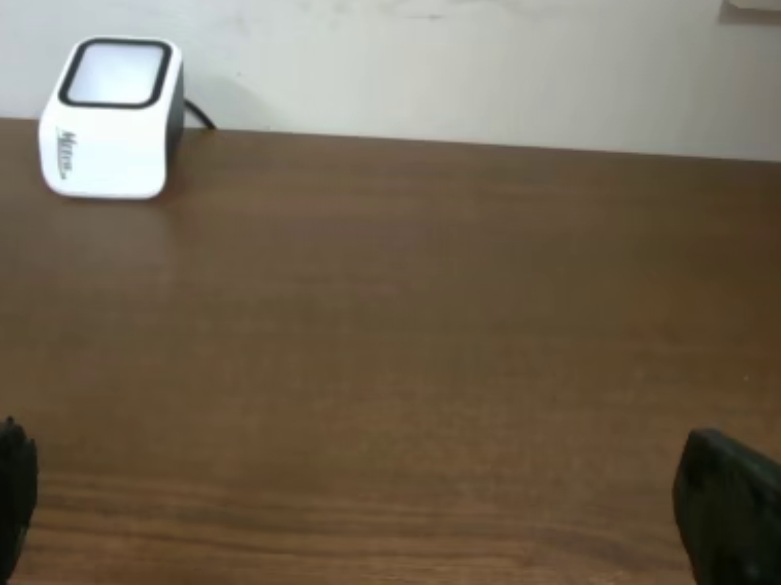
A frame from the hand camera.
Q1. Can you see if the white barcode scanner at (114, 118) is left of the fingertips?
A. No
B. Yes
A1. B.

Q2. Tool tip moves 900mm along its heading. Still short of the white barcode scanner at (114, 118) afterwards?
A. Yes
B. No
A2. B.

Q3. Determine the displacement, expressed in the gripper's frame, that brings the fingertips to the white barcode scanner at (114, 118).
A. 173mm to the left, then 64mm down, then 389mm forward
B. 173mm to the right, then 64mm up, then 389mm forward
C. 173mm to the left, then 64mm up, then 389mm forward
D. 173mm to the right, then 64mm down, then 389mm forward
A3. A.

